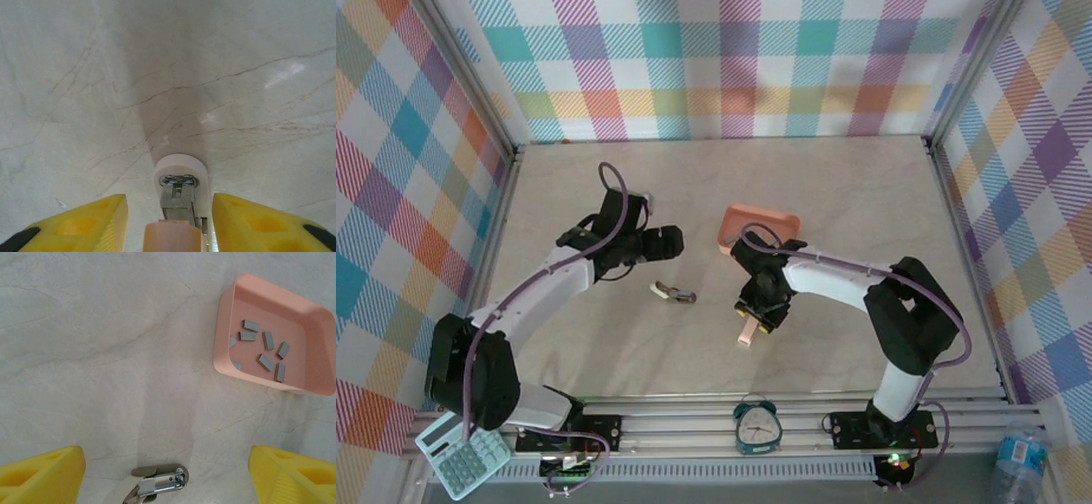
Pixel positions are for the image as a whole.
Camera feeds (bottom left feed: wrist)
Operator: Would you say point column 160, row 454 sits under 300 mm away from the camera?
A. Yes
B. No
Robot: A.
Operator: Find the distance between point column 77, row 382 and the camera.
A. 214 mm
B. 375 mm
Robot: A.
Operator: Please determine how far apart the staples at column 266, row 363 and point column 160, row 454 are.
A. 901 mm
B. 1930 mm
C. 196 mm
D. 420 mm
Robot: C.
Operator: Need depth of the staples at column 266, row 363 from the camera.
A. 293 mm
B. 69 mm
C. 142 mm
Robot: A.
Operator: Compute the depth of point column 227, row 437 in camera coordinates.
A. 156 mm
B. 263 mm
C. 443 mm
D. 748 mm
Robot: B.
